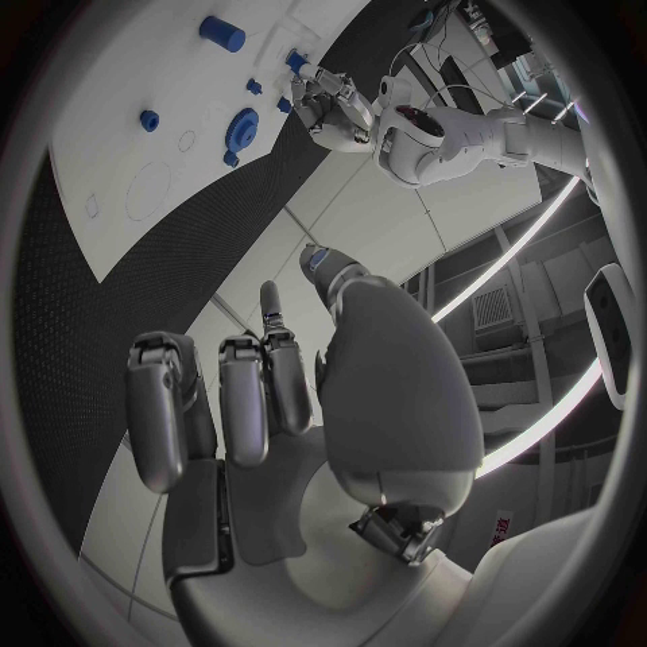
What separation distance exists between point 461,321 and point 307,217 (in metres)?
2.508

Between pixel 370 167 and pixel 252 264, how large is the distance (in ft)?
3.464

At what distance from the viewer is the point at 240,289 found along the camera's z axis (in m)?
1.335

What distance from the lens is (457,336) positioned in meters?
2.279

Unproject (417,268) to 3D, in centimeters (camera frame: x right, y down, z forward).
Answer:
(81.2, -36.2, 135.8)

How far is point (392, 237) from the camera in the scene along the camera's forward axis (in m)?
1.311

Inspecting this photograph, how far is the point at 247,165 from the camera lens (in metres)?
0.312

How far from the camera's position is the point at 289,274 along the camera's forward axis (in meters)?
1.332

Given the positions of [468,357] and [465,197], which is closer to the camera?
[465,197]

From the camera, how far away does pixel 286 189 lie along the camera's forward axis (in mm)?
772

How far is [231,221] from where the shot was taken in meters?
0.459

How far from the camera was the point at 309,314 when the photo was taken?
1.427 meters

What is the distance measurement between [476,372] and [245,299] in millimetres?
2775

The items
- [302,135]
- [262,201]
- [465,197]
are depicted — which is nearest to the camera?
[302,135]

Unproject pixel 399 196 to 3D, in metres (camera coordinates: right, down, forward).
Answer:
(0.619, -0.781, 1.191)

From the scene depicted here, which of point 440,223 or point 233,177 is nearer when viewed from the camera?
point 233,177

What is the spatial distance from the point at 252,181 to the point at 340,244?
101.9cm

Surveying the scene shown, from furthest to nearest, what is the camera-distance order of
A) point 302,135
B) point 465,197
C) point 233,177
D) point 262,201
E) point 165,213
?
point 465,197 > point 262,201 > point 302,135 > point 233,177 > point 165,213

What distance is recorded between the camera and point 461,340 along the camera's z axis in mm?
2249

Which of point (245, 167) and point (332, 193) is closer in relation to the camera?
point (245, 167)

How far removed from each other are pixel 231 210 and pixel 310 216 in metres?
0.976

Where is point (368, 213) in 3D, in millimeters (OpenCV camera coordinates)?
(380, -669, 1266)

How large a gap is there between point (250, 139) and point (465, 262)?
3469 mm
